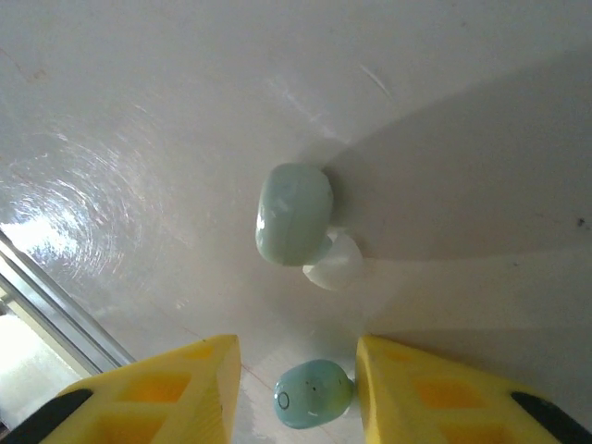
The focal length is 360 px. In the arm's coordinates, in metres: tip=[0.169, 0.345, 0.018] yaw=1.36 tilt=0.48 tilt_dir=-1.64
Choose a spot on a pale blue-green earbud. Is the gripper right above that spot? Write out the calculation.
Pale blue-green earbud: pixel (312, 396)
Where the gripper would land: (299, 352)
Gap right in the picture ≈ 0.008 m
Gap up in the picture ≈ -0.002 m
Picture right, in the arm's axes = (cos(yaw), sin(yaw)) = (cos(1.36), sin(1.36)) = (0.209, 0.978)
Picture up, in the arm's axes = (-sin(yaw), cos(yaw)) = (-0.978, 0.209)
Move = gap right × picture right + gap up × picture up = 0.008 × (0.209, 0.978) + (-0.002) × (-0.978, 0.209) = (0.004, 0.007) m
Target = tip + move = (0.169, 0.345) + (0.004, 0.007) = (0.173, 0.352) m
Distance to move = √(0.004² + 0.007²) = 0.008 m
Lined up (within 0.02 m)? 0.008 < 0.02, so yes
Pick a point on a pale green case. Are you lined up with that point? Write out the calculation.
Pale green case: pixel (295, 215)
Where the gripper would land: (299, 352)
Gap right in the picture ≈ 0.002 m
Gap up in the picture ≈ 0.044 m
Picture right, in the arm's axes = (cos(yaw), sin(yaw)) = (cos(1.36), sin(1.36)) = (0.209, 0.978)
Picture up, in the arm's axes = (-sin(yaw), cos(yaw)) = (-0.978, 0.209)
Move = gap right × picture right + gap up × picture up = 0.002 × (0.209, 0.978) + 0.044 × (-0.978, 0.209) = (-0.043, 0.011) m
Target = tip + move = (0.169, 0.345) + (-0.043, 0.011) = (0.126, 0.356) m
Distance to move = √((-0.043)² + 0.011²) = 0.044 m
Lined up (within 0.02 m)? 0.044 ≥ 0.02, so no
